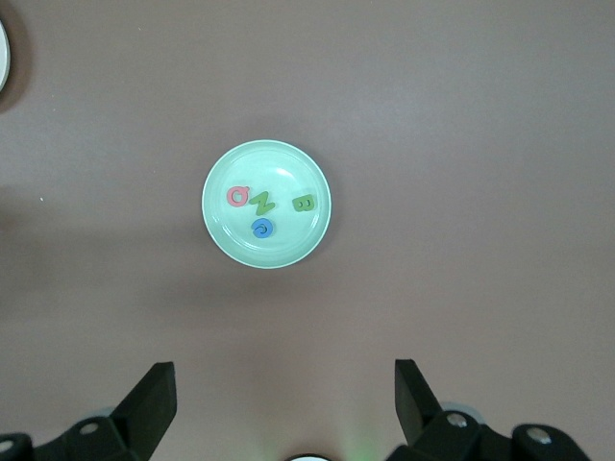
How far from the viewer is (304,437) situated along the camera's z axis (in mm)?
668

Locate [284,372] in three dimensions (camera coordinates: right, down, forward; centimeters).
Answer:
(-4.3, 24.4, 64.5)

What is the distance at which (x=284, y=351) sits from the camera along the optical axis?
0.64m

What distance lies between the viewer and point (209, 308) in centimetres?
62.7

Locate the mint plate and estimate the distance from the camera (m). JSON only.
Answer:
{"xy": [218, 231], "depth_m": 0.582}

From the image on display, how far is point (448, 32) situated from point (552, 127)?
0.703 ft

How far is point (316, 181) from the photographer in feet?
1.88

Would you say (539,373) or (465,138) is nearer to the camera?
(465,138)

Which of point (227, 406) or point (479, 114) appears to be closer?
point (479, 114)

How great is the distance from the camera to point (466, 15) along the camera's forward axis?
1.758 ft

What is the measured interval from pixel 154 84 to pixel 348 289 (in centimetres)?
44.3

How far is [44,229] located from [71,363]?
9.54 inches

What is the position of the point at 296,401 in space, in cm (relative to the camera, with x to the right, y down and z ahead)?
(-2.3, 30.1, 65.5)

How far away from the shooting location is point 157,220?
1.977ft

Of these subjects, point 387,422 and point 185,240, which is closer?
point 185,240

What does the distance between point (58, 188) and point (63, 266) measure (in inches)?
5.15

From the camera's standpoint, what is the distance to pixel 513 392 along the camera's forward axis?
0.64 m

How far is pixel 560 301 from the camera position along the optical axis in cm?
61.1
